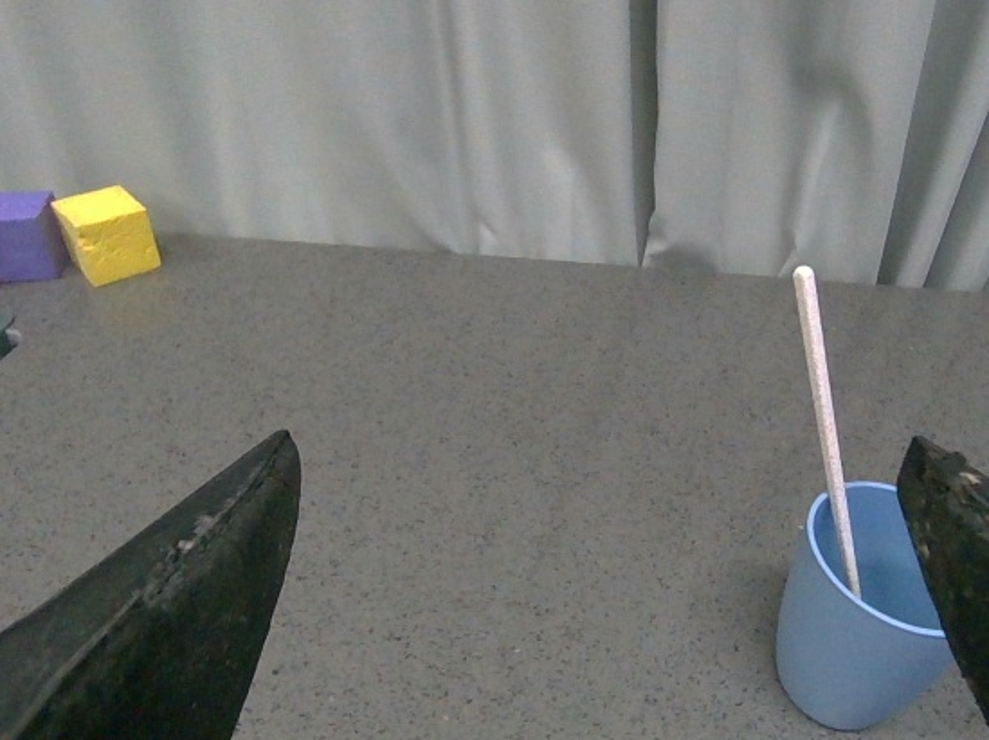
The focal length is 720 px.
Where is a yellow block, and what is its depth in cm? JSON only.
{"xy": [107, 231], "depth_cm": 61.6}
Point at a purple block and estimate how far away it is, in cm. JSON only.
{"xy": [11, 234], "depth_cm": 60.7}
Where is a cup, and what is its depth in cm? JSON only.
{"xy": [854, 632], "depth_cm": 28.5}
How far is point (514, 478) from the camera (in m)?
0.460
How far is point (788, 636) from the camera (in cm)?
33.3
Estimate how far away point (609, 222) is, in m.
0.680
